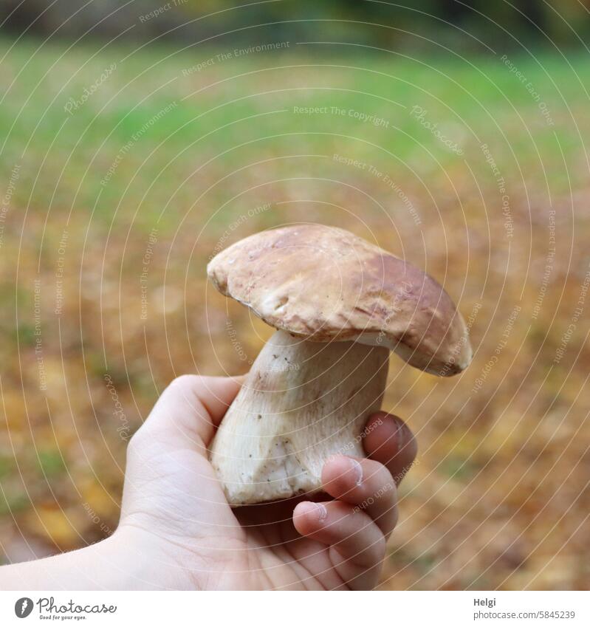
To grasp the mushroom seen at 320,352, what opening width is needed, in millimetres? 89
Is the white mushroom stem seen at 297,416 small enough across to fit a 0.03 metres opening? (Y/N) N
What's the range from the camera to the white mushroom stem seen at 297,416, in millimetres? 305
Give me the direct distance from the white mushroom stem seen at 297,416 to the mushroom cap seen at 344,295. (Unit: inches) 2.1
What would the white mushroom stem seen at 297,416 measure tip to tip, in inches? 2.6
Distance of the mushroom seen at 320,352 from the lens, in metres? 0.303
